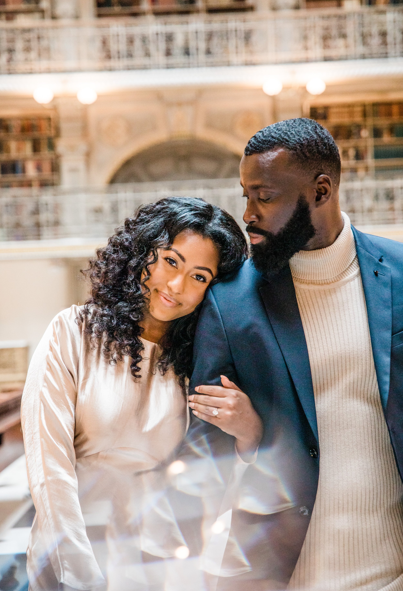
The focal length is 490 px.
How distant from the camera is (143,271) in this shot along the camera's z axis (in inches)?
58.9

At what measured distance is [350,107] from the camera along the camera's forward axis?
861 cm

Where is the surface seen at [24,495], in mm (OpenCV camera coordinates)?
(-1227, 1385, 3427)

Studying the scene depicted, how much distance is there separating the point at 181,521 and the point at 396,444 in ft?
2.21

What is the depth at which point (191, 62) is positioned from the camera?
797 cm

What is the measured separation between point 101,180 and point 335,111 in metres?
4.26

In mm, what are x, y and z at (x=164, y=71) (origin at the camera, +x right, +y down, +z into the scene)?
(-587, -3499, 7741)

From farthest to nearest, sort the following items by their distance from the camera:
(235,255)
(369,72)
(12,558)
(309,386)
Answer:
(369,72), (12,558), (235,255), (309,386)

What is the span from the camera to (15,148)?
28.5ft

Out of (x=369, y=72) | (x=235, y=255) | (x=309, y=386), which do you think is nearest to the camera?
(x=309, y=386)

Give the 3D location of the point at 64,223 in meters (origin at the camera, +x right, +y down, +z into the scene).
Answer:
(-2.24, -1.18, 8.11)

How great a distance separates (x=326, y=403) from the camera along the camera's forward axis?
51.1 inches

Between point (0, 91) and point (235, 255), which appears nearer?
point (235, 255)

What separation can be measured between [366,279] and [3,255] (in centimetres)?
751

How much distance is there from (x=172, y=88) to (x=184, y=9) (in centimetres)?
149

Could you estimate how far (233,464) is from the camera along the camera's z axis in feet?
4.52

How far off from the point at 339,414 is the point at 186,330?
52 cm

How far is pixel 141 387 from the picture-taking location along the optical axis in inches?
57.9

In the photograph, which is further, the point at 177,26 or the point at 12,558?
the point at 177,26

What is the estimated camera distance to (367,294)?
4.36 feet

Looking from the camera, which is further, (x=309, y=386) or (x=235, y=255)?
(x=235, y=255)

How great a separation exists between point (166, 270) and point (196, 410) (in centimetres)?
42

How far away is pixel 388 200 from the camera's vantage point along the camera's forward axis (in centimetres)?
791
